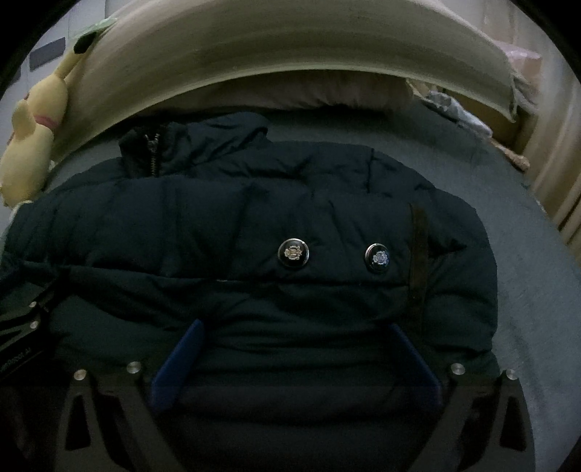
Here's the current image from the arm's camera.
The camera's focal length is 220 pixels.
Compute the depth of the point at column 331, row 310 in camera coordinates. Around 10.8 cm
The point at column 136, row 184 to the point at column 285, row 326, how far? Around 12.3 cm
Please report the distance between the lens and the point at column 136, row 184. Around 10.9 cm
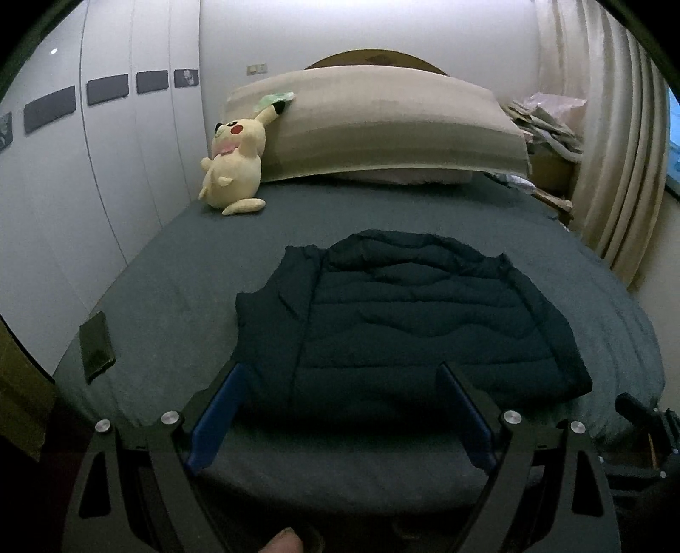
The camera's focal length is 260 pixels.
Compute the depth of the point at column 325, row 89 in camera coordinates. Around 73.6 cm
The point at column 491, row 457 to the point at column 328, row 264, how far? Around 37.8 cm
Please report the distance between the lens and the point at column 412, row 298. Around 33.9 cm
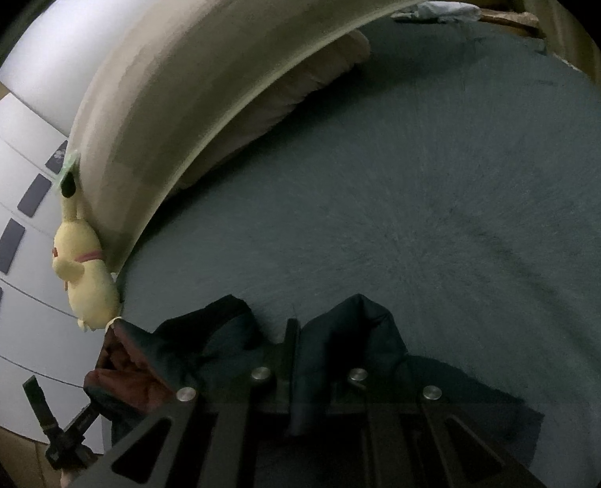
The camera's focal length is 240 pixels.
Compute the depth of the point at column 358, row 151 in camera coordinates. Around 28.5 cm
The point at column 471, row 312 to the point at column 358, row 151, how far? Around 22.7 cm
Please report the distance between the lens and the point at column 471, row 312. Around 14.2 cm
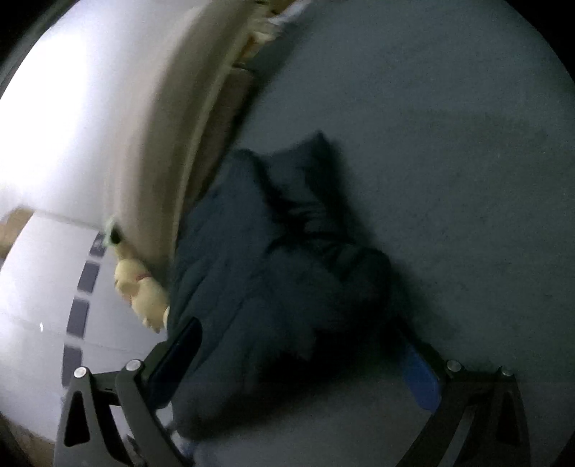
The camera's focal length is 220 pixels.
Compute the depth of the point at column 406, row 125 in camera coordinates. Around 19.2 cm
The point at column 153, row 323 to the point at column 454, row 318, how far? Around 87.2 cm
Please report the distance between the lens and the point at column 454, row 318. Around 12.3 cm
